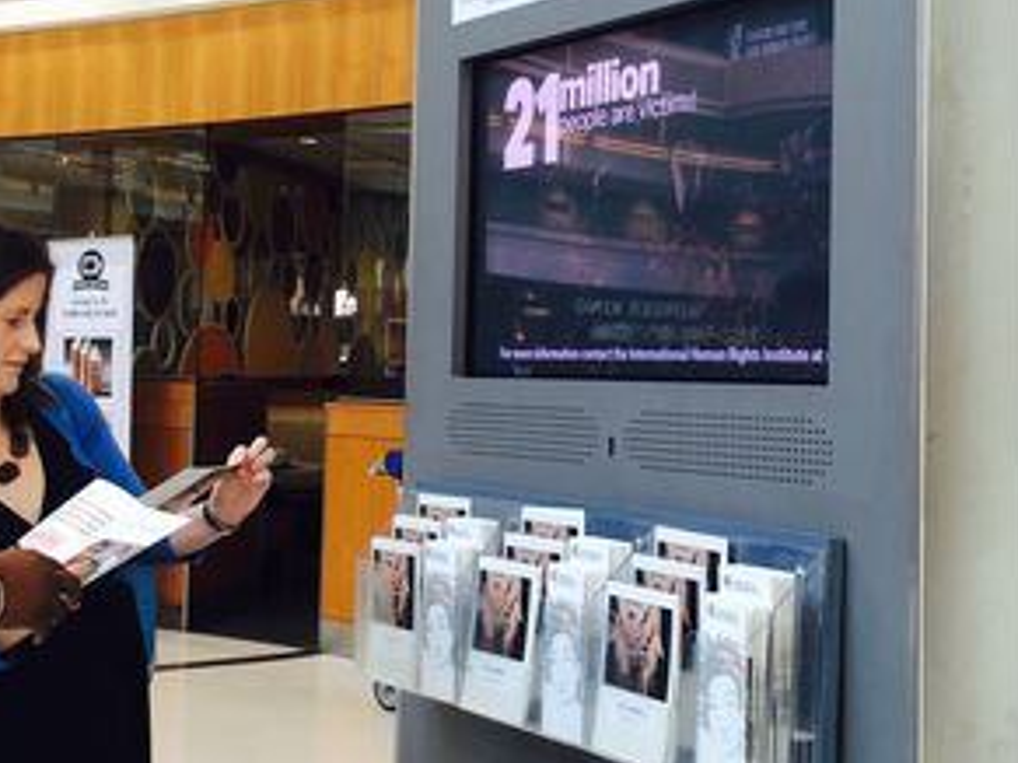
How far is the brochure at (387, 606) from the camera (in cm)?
185.5
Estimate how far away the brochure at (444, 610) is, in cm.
179.0
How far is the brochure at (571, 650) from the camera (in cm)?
164.2
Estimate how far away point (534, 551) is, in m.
1.743
